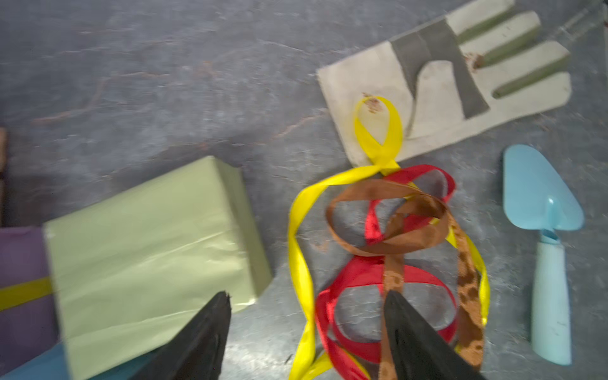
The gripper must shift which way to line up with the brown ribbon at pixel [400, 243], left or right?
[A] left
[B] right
[B]
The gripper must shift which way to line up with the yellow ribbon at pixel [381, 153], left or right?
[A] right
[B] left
[A]
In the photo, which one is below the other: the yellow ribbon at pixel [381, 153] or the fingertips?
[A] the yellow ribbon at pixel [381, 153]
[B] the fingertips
[B]
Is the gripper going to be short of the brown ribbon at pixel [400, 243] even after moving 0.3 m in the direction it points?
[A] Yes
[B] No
[B]
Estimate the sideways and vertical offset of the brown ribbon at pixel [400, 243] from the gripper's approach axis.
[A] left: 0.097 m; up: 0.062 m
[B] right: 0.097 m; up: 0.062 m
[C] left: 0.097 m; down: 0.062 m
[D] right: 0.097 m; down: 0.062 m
[D]
